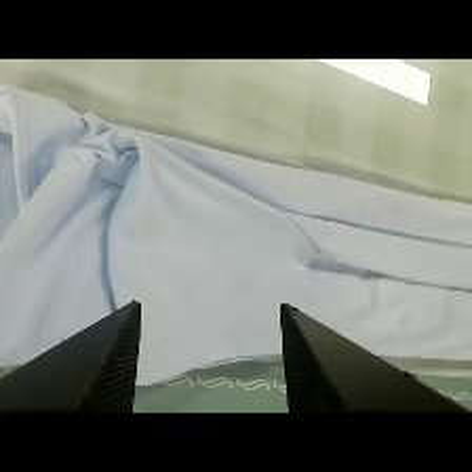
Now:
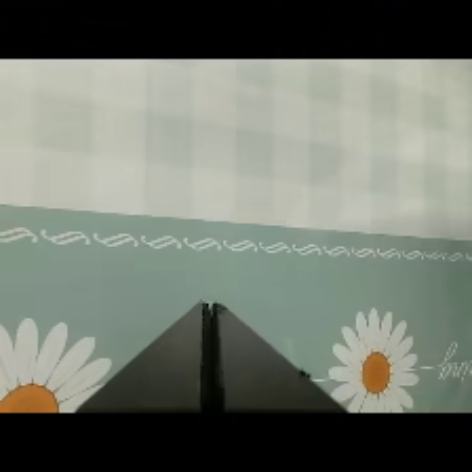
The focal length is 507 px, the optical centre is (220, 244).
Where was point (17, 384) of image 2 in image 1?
out of view
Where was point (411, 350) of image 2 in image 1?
out of view
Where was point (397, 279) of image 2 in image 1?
out of view
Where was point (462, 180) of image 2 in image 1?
out of view
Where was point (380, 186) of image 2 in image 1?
out of view
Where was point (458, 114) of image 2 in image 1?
out of view
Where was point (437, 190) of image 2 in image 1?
out of view
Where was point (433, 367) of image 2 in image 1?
out of view
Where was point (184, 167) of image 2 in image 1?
hidden
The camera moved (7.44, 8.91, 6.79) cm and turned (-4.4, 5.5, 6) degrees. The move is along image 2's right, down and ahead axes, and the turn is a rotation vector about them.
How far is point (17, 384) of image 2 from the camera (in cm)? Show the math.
Same point in image 1: out of view, so can't triangulate
Depth by eye ≈ 31.6 cm
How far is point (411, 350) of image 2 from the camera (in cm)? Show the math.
Same point in image 1: out of view, so can't triangulate
Depth by eye ≈ 50.5 cm
